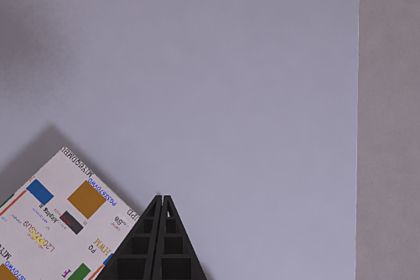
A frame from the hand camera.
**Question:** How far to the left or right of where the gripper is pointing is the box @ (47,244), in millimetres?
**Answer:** 93 mm to the left

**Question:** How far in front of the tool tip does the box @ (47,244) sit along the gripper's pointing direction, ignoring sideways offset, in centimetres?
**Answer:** approx. 8.9 cm

